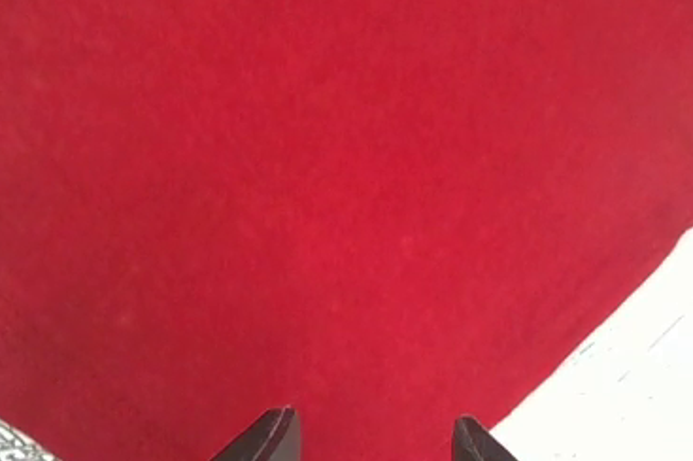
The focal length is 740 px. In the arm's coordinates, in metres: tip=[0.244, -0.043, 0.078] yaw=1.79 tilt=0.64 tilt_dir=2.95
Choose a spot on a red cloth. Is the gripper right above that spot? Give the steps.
Red cloth: pixel (184, 153)
Where the gripper would land: (308, 339)
Gap right in the picture ≈ -0.030 m
Gap up in the picture ≈ 0.051 m
Picture right, in the arm's axes = (cos(yaw), sin(yaw)) = (cos(1.79), sin(1.79)) = (-0.217, 0.976)
Picture up, in the arm's axes = (-sin(yaw), cos(yaw)) = (-0.976, -0.217)
Move = gap right × picture right + gap up × picture up = -0.030 × (-0.217, 0.976) + 0.051 × (-0.976, -0.217) = (-0.043, -0.040) m
Goal = tip + move = (0.244, -0.043) + (-0.043, -0.040) = (0.201, -0.083) m
Distance to move = √((-0.043)² + (-0.040)²) = 0.059 m
Lined up (within 0.02 m)? 0.059 ≥ 0.02, so no
